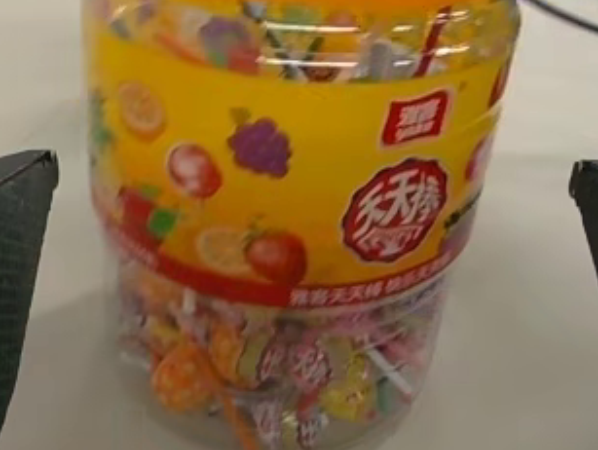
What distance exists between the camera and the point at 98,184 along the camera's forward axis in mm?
244

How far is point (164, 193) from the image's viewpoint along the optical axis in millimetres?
221

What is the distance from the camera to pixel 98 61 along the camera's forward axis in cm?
21.5

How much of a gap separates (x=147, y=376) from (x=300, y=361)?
60mm

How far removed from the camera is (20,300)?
0.295 feet

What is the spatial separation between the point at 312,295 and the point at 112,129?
76 millimetres

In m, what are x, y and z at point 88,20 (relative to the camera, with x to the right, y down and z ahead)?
(-0.060, -0.059, 0.213)

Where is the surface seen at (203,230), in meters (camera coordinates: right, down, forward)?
(-0.028, 0.001, 0.222)

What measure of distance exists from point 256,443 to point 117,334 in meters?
0.063

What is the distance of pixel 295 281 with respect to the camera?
0.226 meters

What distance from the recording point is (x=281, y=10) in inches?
7.17

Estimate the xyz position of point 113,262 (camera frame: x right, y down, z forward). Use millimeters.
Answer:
(-62, 12, 260)

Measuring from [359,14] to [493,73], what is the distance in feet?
0.168

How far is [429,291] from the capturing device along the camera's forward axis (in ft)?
0.832

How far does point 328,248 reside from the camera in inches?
8.67

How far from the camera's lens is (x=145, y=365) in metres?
0.271
